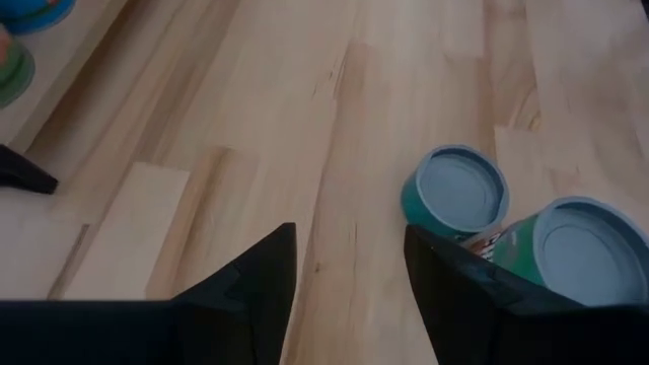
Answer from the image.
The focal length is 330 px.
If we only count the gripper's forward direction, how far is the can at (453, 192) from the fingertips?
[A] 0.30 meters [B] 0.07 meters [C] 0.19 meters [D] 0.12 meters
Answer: D
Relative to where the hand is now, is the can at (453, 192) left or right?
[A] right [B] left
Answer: A
